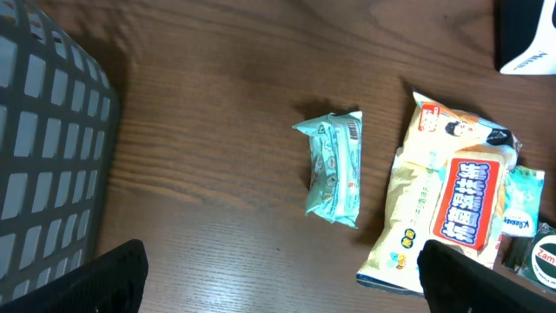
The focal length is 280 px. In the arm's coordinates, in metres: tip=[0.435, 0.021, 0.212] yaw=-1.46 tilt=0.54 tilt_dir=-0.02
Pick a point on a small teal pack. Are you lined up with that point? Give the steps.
Small teal pack: pixel (333, 130)
Spot straight below the gripper: (263, 203)
Offset right in the image ≈ 0.067 m
Offset up in the image ≈ 0.075 m
Image right, in the arm's axes = (cos(yaw), sin(yaw)) = (cos(-1.46), sin(-1.46)) = (0.111, -0.994)
Image up, in the arm's axes = (-sin(yaw), cos(yaw)) = (0.994, 0.111)
Move = offset right × image right + offset up × image up = 0.067 × (0.111, -0.994) + 0.075 × (0.994, 0.111) = (0.082, -0.058) m
Target = tip + move = (0.435, 0.021) + (0.082, -0.058) = (0.517, -0.037) m
Length of the move = √(0.082² + (-0.058)²) = 0.100 m
Lined up (within 0.02 m)? 0.100 ≥ 0.02, so no
